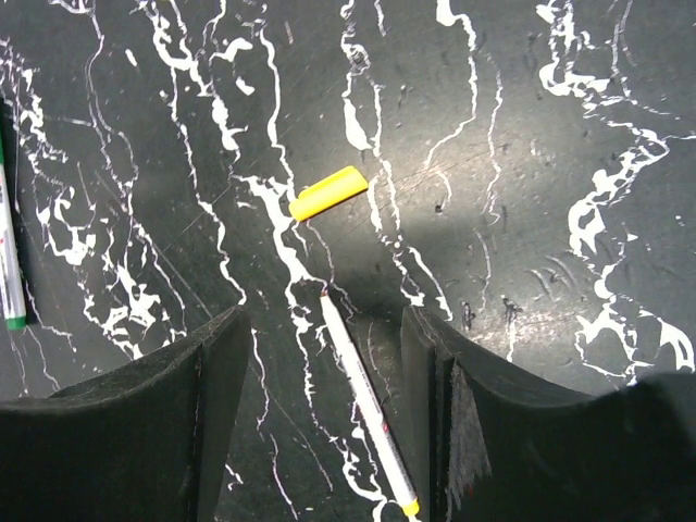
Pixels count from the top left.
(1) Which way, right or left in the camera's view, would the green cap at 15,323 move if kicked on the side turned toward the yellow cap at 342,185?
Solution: Left
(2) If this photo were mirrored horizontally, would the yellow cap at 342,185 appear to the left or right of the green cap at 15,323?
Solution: Left
